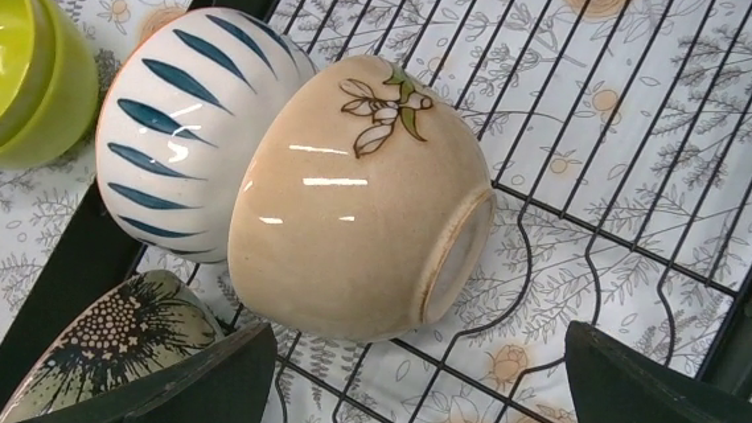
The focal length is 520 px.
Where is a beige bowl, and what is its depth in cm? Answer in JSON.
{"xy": [365, 204], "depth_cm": 16.3}
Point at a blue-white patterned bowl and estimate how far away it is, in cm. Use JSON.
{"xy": [192, 105], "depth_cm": 18.2}
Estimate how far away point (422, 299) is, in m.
0.18
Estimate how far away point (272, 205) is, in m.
0.16
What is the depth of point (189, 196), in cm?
19.1
